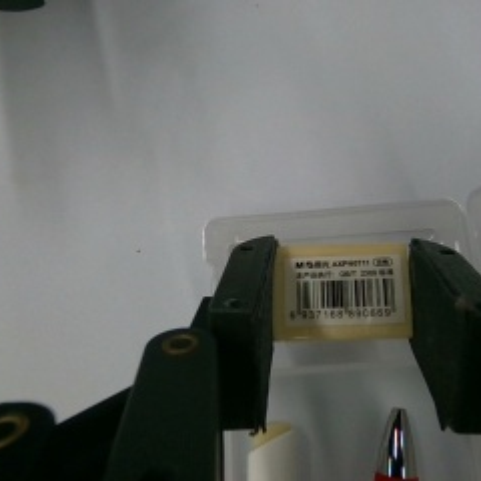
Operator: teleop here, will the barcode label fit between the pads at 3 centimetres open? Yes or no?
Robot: yes
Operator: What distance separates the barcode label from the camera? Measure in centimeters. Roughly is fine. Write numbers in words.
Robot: nine centimetres
